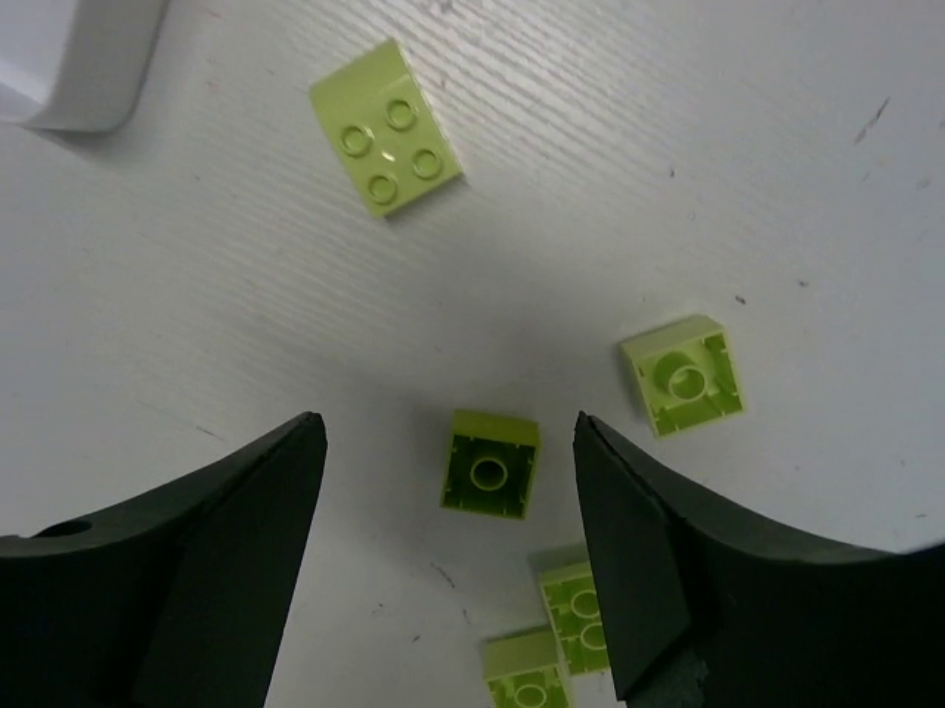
the lime brick at x=493, y=449 width across: 3.0cm.
true width of the green brick at x=378, y=124: 3.1cm.
est. length of the green brick at x=378, y=124: 4.5cm.
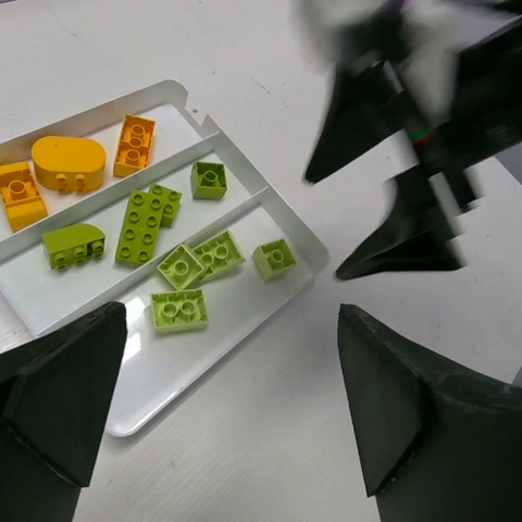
the white tray at x=162, y=364 width across: 26.6cm.
true width of the lime green lego at x=71, y=245: 4.8cm.
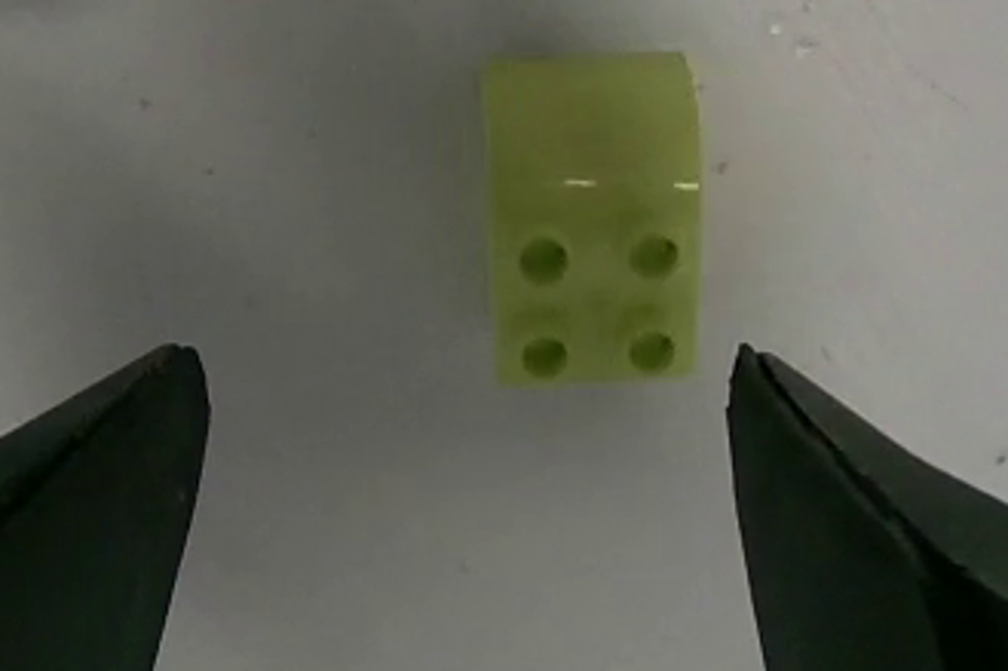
the small lime brick at x=592, y=133 width across: 3.0cm.
